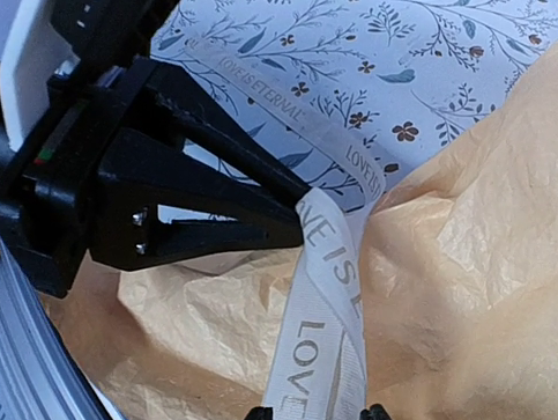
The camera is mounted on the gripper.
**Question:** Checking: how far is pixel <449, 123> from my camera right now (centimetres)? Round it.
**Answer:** 24

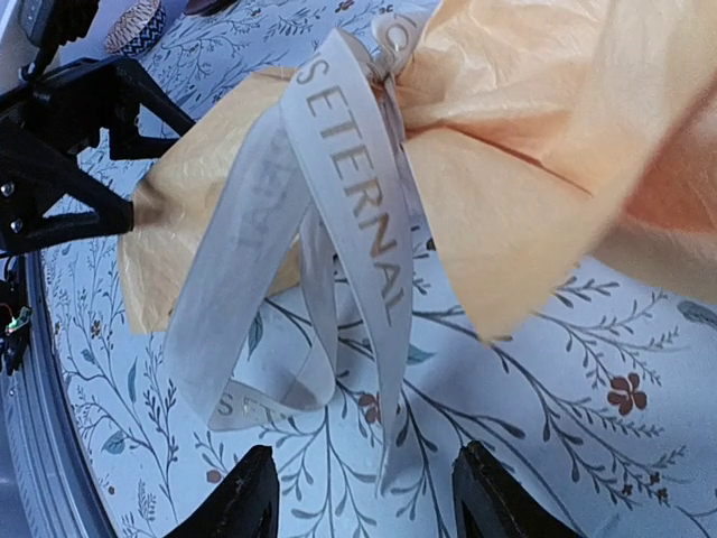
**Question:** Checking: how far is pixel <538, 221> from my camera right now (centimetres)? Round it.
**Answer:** 7

